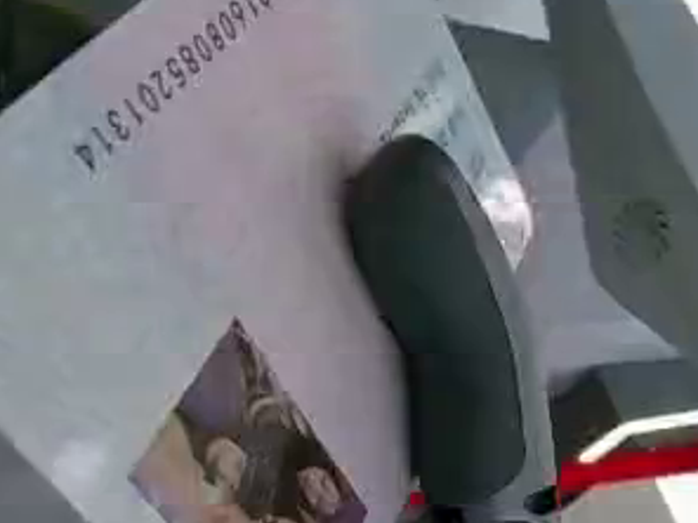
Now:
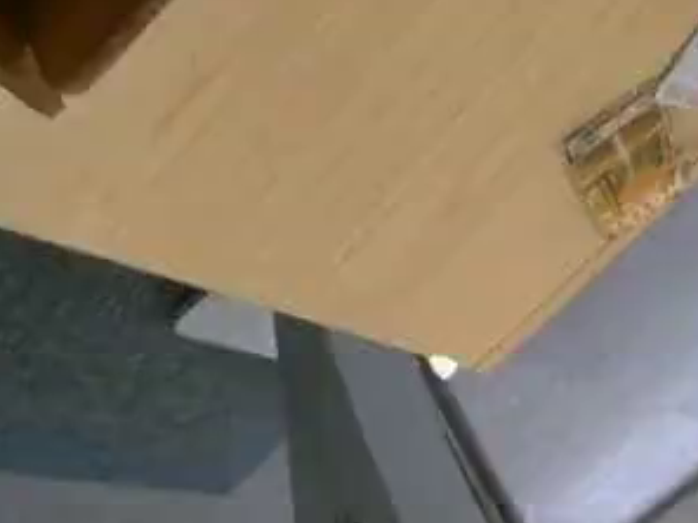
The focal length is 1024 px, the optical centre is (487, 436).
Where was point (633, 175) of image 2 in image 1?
out of view
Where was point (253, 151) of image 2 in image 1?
out of view
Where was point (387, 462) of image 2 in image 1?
[680, 134]
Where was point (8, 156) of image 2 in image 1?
out of view
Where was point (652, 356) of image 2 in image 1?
out of view
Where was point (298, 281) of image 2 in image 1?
out of view
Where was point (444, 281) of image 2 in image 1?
out of view
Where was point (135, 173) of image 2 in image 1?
out of view
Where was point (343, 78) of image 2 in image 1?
out of view
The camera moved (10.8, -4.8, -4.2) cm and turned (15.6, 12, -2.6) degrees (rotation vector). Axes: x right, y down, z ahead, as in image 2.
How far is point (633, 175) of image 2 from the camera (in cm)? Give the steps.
Same point in image 1: out of view, so can't triangulate
Estimated depth: about 55.8 cm
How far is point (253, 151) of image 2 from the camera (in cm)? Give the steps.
Same point in image 1: out of view, so can't triangulate
Estimated depth: about 42.8 cm
